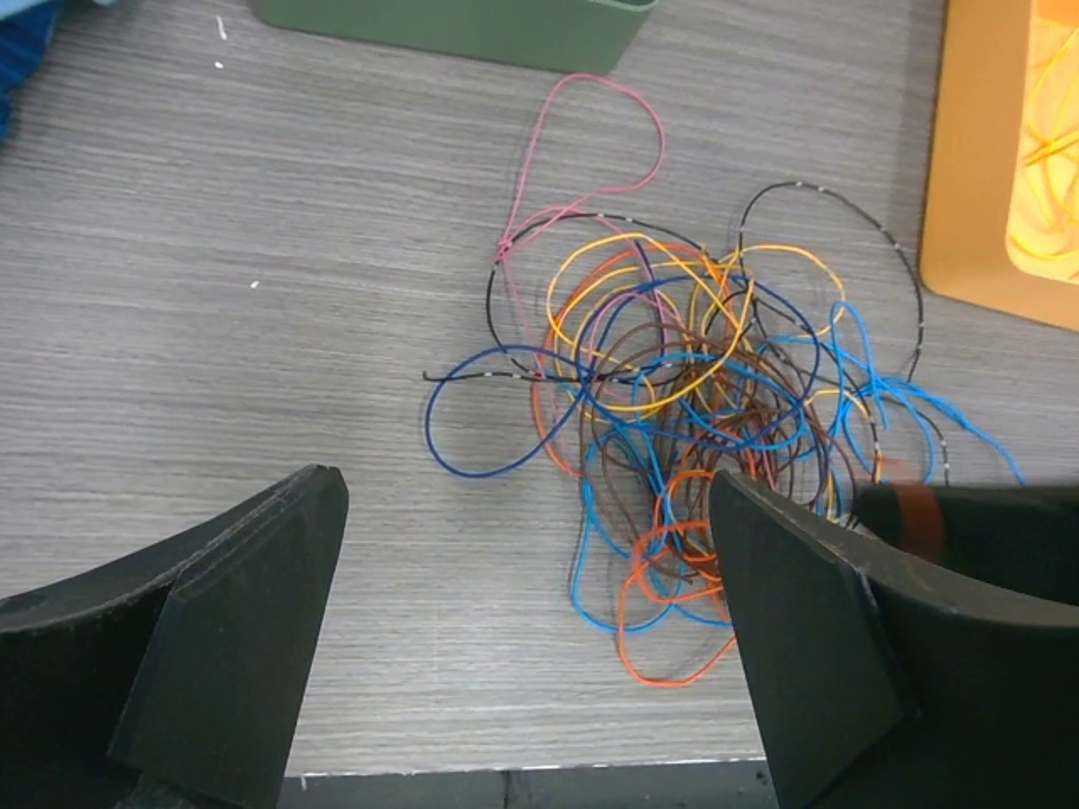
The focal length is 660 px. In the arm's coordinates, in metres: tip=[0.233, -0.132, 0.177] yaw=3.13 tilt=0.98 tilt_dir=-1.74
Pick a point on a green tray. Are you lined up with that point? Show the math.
Green tray: pixel (557, 34)
Where the gripper would land, going straight down: (448, 478)
Gap right in the picture ≈ 0.044 m
Gap up in the picture ≈ 0.203 m
Picture right, in the arm's axes = (cos(yaw), sin(yaw)) = (cos(3.13), sin(3.13)) = (-1.000, 0.012)
Picture up, in the arm's axes = (-sin(yaw), cos(yaw)) = (-0.012, -1.000)
Move = gap right · picture right + gap up · picture up = 0.044 · (-1.000, 0.012) + 0.203 · (-0.012, -1.000) = (-0.046, -0.202) m
Goal = tip + move = (0.233, -0.132) + (-0.046, -0.202) = (0.187, -0.334) m
Distance to move = √((-0.046)² + (-0.202)²) = 0.207 m
Lined up (within 0.02 m)? 0.207 ≥ 0.02, so no
